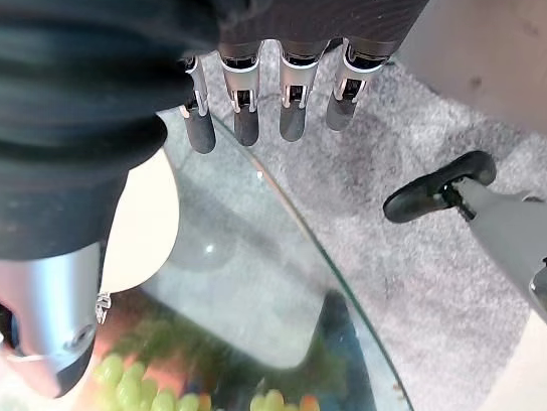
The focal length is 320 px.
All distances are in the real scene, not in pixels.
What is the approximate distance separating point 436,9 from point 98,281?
127 millimetres

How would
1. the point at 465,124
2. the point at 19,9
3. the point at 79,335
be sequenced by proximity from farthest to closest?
1. the point at 465,124
2. the point at 79,335
3. the point at 19,9

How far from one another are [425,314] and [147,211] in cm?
78.8

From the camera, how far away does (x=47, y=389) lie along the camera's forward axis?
0.232 feet

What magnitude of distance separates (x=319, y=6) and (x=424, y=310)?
2.843ft

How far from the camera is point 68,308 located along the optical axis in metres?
0.06

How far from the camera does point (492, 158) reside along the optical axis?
0.59 m

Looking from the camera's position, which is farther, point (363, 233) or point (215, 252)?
point (363, 233)

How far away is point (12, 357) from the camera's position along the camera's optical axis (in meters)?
0.06

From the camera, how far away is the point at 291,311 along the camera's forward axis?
30.0 cm

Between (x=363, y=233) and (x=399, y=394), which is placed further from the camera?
(x=363, y=233)

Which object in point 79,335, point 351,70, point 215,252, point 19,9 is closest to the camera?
point 19,9

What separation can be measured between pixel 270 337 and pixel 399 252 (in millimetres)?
501

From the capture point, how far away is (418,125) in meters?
0.59

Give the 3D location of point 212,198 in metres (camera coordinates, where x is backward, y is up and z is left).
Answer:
(-0.258, 0.006, 0.050)

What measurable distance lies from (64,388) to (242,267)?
214 mm

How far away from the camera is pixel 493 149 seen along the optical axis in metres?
0.60

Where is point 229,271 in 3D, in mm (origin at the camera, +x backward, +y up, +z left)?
(-288, -60, 40)

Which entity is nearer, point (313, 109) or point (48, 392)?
point (48, 392)

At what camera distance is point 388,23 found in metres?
0.08

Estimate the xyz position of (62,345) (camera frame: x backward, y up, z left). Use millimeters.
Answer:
(-63, -28, 42)

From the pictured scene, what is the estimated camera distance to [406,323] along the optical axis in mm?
824

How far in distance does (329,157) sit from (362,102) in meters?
0.12
